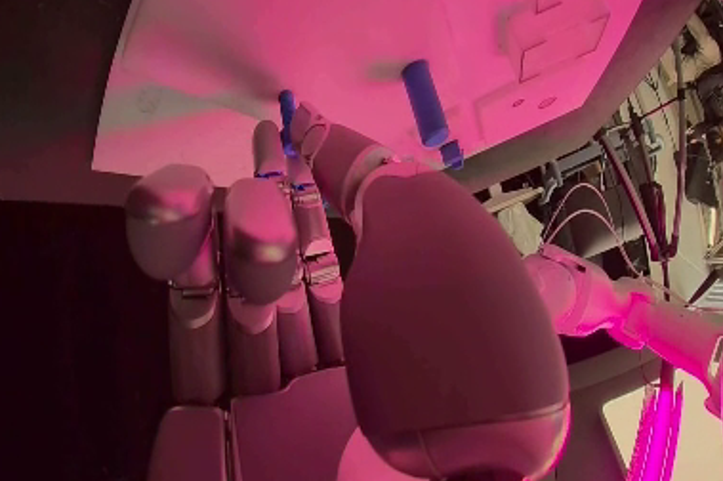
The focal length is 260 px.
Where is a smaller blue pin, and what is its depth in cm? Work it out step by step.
Pixel: (416, 77)
Endpoints: (413, 61), (438, 145)
Size in pixels = sqrt((438 - 413)^2 + (145 - 61)^2) = 88 px
Physical size ≈ 4.3 cm
Depth = focal length * physical size / size in pixels = 260 * 4.3 / 88 = 12.7 cm
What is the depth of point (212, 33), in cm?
8.8
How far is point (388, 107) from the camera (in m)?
0.188
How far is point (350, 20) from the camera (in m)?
0.108
